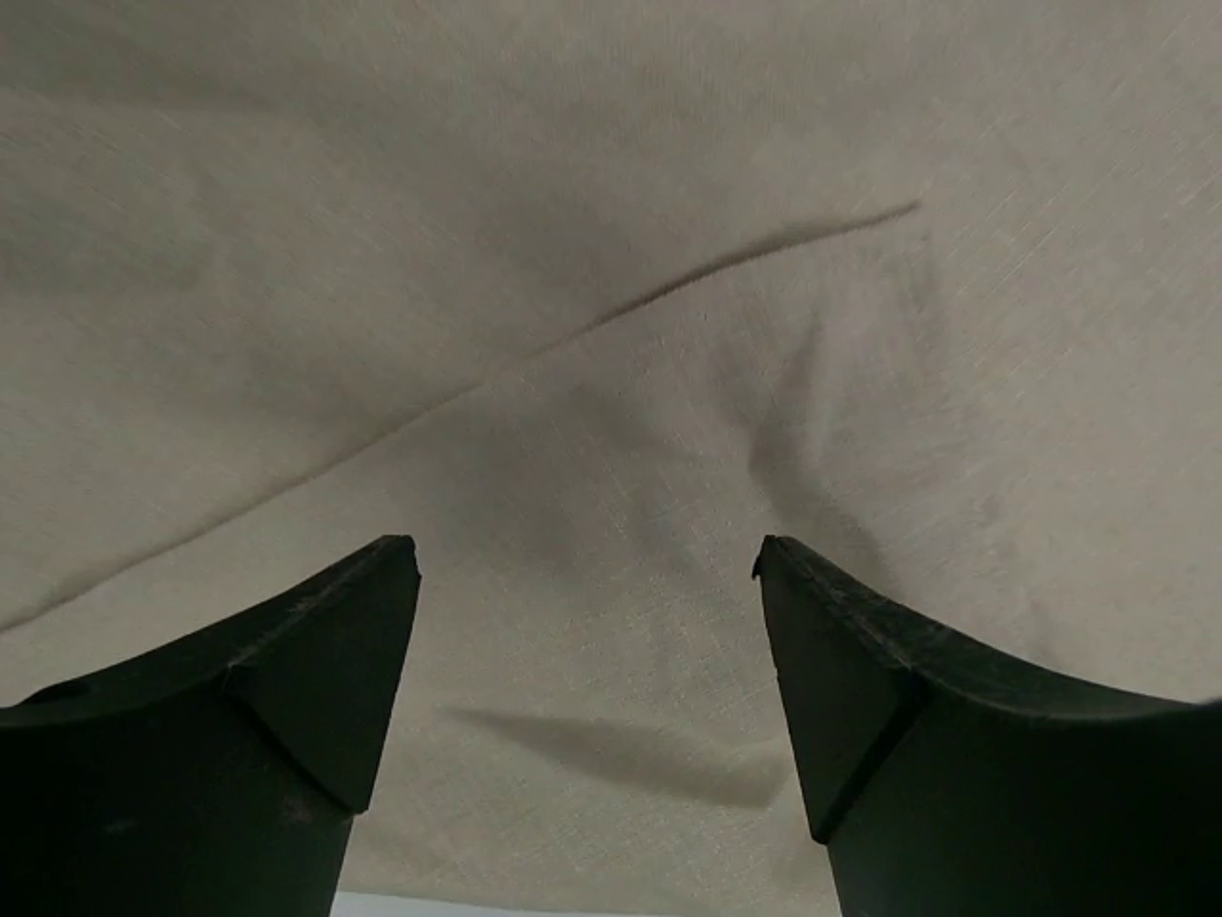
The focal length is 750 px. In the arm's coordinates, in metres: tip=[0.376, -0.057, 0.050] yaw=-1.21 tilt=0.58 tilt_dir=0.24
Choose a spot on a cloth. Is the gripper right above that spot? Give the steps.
Cloth: at (340, 256)
Where the gripper would land: (580, 486)
Error right in the picture: about -0.052 m
Error up in the picture: about 0.056 m
Picture right, in the arm's axes = (cos(yaw), sin(yaw)) = (cos(-1.21), sin(-1.21)) = (0.353, -0.936)
Picture up, in the arm's axes = (-sin(yaw), cos(yaw)) = (0.936, 0.353)
Move = error right * picture right + error up * picture up = -0.052 * (0.353, -0.936) + 0.056 * (0.936, 0.353) = (0.034, 0.068) m
Target = tip + move = (0.376, -0.057) + (0.034, 0.068) = (0.410, 0.011) m
Length of the move = sqrt(0.034^2 + 0.068^2) = 0.076 m
Lined up (within 0.02 m)? 0.076 >= 0.02, so no
